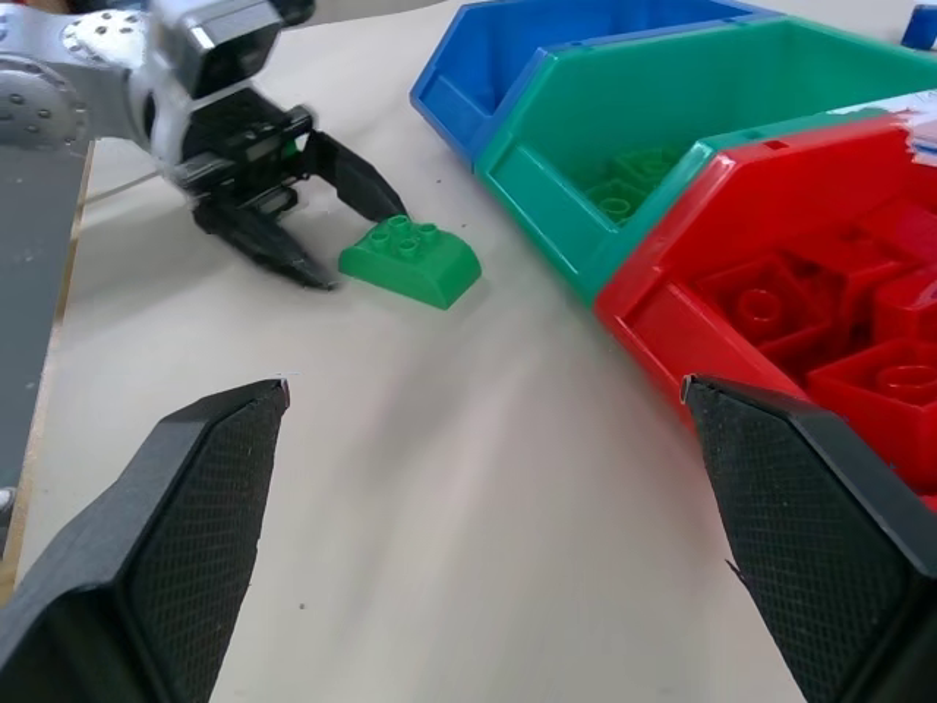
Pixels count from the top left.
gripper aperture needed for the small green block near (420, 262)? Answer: 3.4 centimeters
